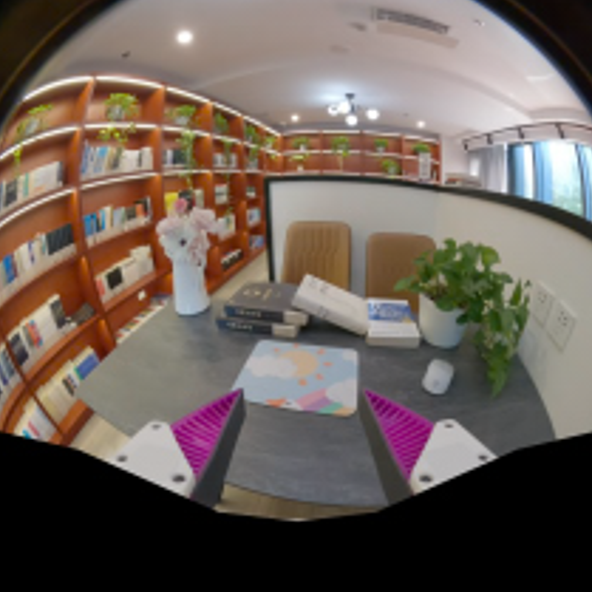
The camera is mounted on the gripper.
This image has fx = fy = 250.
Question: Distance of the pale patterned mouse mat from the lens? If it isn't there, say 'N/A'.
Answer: 51.2 centimetres.

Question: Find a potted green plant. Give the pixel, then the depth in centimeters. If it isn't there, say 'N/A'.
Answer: 463,287, 41.5 centimetres

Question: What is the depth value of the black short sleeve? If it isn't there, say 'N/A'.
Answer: N/A

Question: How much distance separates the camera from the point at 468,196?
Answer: 86.0 centimetres.

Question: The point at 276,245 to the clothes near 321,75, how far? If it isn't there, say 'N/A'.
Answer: N/A

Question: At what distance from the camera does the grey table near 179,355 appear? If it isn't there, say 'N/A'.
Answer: 57.5 centimetres.

